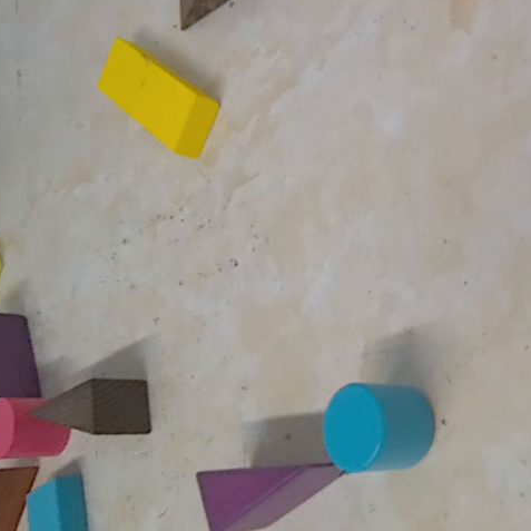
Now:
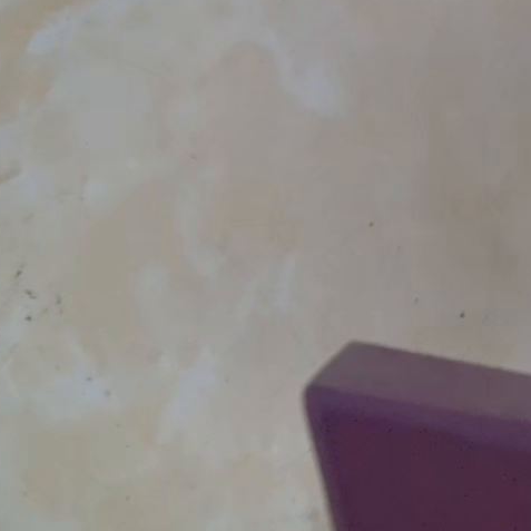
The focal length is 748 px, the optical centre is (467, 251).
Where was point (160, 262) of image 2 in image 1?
[313, 217]
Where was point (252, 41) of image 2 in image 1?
[364, 100]
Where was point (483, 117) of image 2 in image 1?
[464, 132]
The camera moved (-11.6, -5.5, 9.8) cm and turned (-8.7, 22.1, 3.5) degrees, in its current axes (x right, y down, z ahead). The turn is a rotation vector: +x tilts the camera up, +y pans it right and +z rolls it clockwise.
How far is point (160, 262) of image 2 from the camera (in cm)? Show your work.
In image 1: (313, 217)
Lens distortion: small
Without the rotation = (313, 217) rotated by (8.7, -22.1, -3.5) degrees = (-46, 105)
Disparity in x = -46 - 160 = -206 px
Pixels from centre = -46 - 467 = -513 px
Depth = (focal length × move right - pixels from centre × move ahead) / disparity = (748 × (-11.6) - (-513) × 9.8) / (-206) = (-8676.8 - (-5027.4)) / (-206) = -3649.4 / (-206) = 17.7 cm
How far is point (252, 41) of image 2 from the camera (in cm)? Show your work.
In image 1: (364, 100)
Lens distortion: small, but non-square pixels can throw off triangulation
Depth by eye ≈ 17.2 cm
